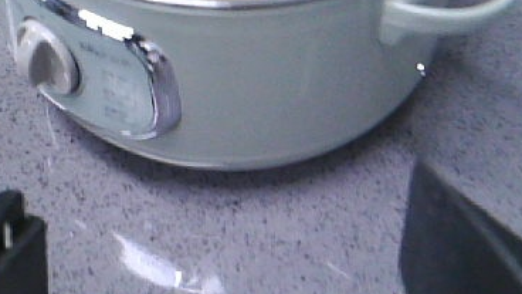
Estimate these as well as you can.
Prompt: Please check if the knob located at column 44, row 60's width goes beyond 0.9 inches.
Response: yes

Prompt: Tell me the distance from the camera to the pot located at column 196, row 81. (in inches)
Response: Roughly 11.8 inches from the viewpoint.

